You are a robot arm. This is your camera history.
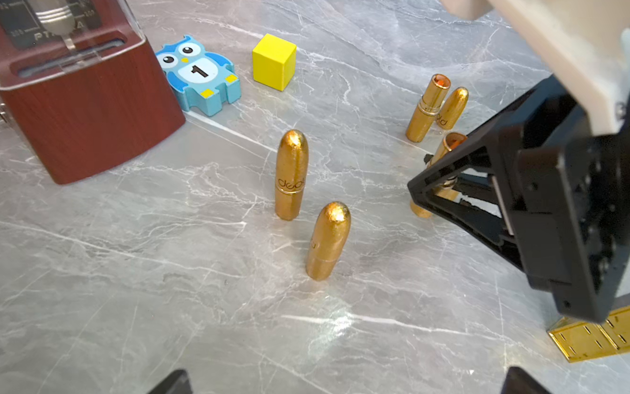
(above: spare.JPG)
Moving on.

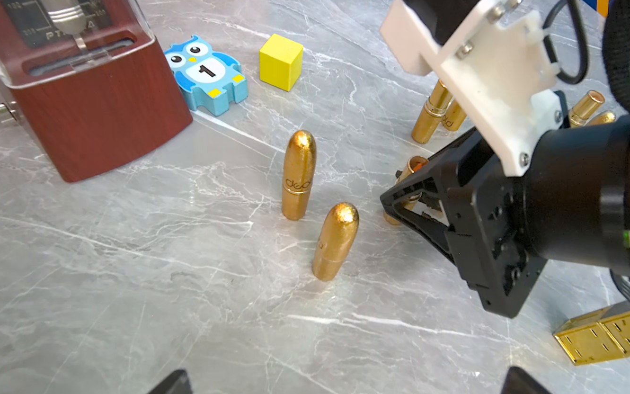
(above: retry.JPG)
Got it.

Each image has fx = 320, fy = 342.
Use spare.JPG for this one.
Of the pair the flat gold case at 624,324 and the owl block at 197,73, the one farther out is the owl block.
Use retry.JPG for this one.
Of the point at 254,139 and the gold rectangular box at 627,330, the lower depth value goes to the gold rectangular box at 627,330.
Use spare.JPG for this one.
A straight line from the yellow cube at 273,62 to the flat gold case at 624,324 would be 30.1 centimetres long.
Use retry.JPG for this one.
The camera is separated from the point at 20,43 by 18.0 centimetres.
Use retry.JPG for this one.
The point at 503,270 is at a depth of 13.1 centimetres.
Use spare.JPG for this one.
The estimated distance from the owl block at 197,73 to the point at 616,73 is 27.0 centimetres.
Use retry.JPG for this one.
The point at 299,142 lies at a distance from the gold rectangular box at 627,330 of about 21.4 centimetres.
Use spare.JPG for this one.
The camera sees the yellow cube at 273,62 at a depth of 28.3 centimetres.
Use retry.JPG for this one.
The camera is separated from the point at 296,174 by 19.2 centimetres.
